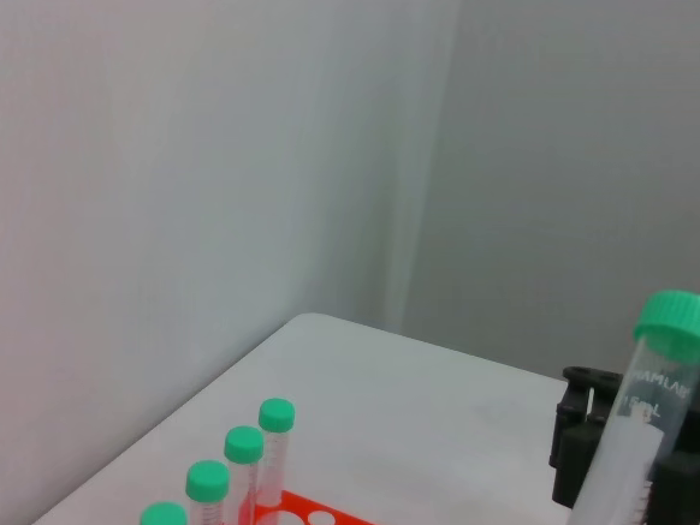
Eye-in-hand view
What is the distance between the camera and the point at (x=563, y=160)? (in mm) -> roughly 1117 millimeters
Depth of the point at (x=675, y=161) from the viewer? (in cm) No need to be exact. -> roughly 106 centimeters
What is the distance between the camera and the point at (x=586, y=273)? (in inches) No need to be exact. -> roughly 46 inches
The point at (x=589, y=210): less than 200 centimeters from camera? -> yep
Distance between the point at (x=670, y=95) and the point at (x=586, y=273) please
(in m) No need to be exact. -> roughly 0.29 meters
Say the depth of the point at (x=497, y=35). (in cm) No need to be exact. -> roughly 110 centimeters
